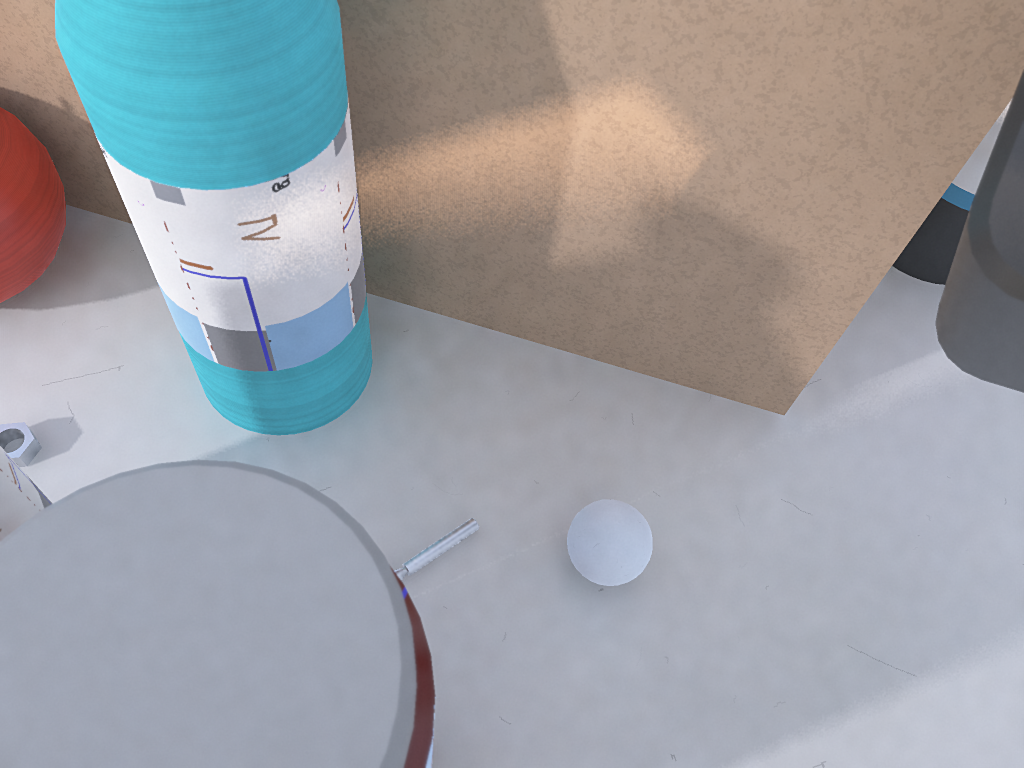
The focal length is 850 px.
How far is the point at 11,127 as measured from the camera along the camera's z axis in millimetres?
275

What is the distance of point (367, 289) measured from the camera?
1.050ft

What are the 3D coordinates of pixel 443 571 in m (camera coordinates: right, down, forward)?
(-0.022, 0.059, 0.267)

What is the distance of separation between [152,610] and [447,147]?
16.8 cm

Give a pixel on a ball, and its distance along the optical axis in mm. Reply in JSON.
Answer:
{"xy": [609, 542], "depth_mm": 250}

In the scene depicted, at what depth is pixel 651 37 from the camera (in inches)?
7.96

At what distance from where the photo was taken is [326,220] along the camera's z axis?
21.7 centimetres

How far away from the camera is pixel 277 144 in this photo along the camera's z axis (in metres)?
0.186

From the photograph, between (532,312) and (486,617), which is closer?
(486,617)

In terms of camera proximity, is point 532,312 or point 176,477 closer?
point 176,477

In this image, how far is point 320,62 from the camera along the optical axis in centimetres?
18.2

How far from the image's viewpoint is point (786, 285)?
0.838 feet

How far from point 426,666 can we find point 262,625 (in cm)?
3.0

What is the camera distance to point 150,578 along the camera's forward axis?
0.122 metres

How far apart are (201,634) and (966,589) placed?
0.830ft

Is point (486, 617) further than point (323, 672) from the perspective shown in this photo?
Yes

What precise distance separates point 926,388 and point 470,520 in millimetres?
182

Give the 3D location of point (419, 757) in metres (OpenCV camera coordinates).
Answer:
(-0.014, 0.057, 0.130)
